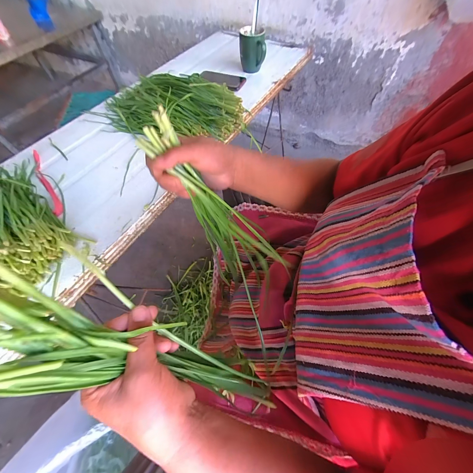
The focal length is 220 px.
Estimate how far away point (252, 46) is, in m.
0.68
